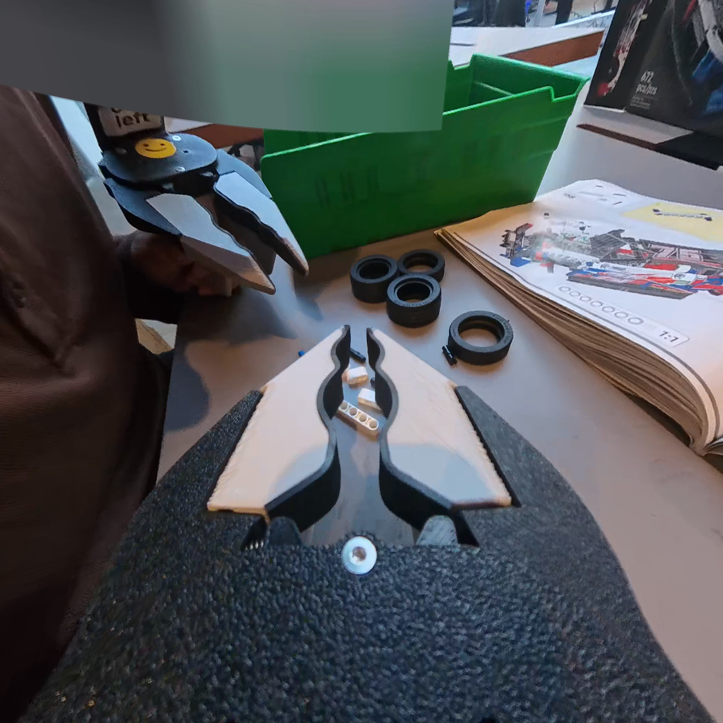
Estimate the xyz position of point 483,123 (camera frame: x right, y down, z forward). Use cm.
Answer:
(10.3, -20.1, 25.6)

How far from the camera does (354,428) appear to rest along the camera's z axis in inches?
7.71

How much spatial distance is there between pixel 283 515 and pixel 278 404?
3.4 cm

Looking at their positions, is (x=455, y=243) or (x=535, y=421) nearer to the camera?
(x=535, y=421)

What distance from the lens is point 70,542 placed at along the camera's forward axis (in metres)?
0.169

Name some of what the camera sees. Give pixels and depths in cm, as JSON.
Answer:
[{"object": "white four-hole beam", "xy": [360, 420], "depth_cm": 19.5}]

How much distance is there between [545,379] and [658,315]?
6.9cm

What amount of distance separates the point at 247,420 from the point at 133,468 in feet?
0.627

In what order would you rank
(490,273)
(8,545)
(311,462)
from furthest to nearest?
1. (490,273)
2. (8,545)
3. (311,462)

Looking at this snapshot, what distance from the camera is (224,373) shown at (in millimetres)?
243

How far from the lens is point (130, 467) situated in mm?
212

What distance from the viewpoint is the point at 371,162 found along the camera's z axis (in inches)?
10.29

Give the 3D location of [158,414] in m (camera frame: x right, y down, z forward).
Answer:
(-0.163, 0.043, 0.244)

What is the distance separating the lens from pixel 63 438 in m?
0.165

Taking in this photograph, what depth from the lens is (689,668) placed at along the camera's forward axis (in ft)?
0.373

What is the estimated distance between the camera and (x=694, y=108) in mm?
379

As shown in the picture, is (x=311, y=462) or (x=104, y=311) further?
(x=104, y=311)
